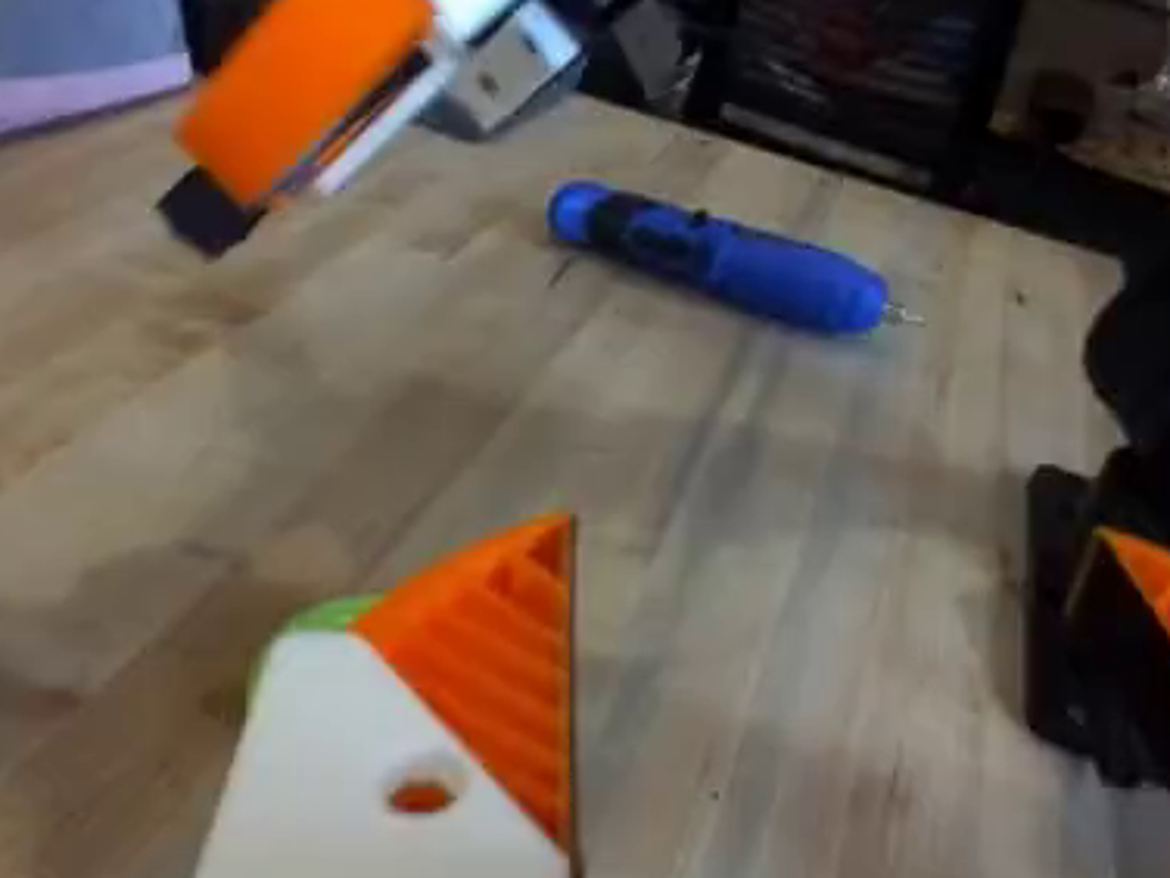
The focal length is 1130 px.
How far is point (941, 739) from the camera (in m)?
0.414
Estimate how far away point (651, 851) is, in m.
0.351
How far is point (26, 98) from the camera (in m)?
0.677
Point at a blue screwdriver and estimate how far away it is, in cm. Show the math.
Location: (726, 253)
Opposite edges: (545, 207), (908, 320)
Size in the image = √((908 − 545)² + (320 − 207)²) = 380 px
Physical size ≈ 23.8 cm
Distance = focal length × physical size / size in the image = 1130 × 23.8 / 380 = 70.8 cm
